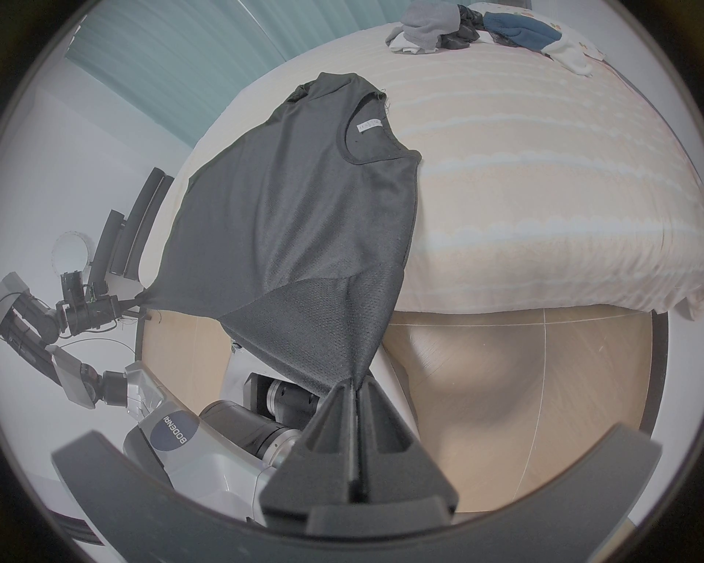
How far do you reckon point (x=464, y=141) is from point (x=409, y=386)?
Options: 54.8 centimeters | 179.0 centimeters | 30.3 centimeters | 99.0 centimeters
54.8 centimeters
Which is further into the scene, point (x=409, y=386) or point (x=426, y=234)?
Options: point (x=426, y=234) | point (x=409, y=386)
point (x=409, y=386)
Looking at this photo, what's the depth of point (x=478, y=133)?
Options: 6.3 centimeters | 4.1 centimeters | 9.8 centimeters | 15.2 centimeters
15.2 centimeters
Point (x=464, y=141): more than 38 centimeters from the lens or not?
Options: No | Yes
No
